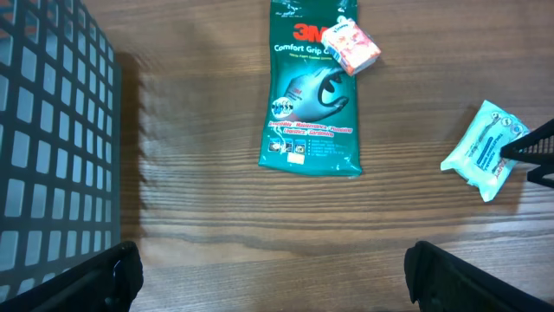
The gap from the gripper tips to the grey basket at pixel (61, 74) is around 288 mm.
